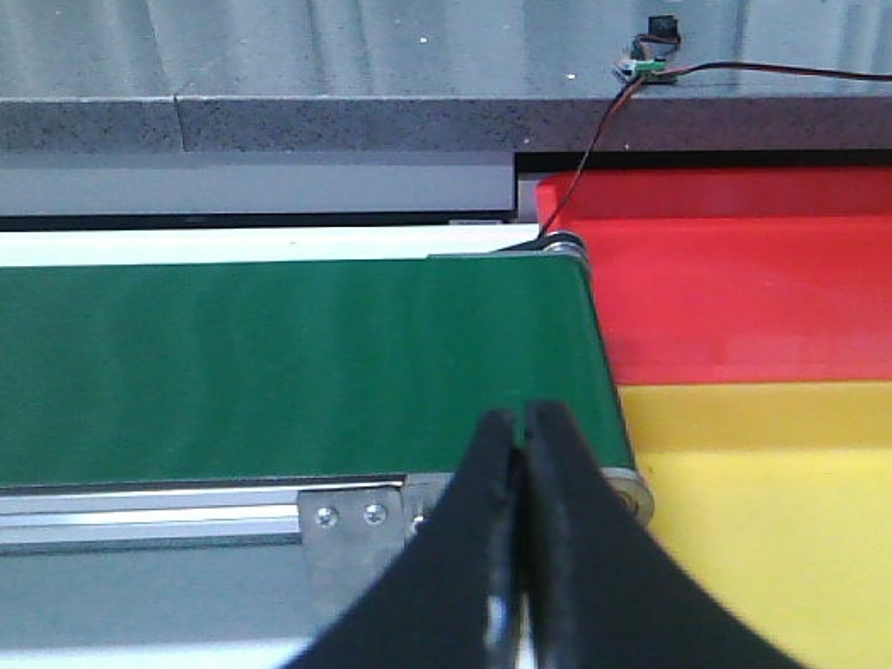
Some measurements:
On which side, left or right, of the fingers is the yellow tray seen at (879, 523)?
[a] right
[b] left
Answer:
a
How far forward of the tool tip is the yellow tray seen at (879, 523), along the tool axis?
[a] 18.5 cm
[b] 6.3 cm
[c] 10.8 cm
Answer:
a
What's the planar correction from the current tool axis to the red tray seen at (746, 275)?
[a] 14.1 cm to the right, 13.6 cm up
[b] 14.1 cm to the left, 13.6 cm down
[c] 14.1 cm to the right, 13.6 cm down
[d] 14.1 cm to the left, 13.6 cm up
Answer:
c
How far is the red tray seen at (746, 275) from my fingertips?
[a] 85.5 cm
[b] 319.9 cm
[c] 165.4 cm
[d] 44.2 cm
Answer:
d
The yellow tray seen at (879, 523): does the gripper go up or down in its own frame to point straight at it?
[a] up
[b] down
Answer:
b
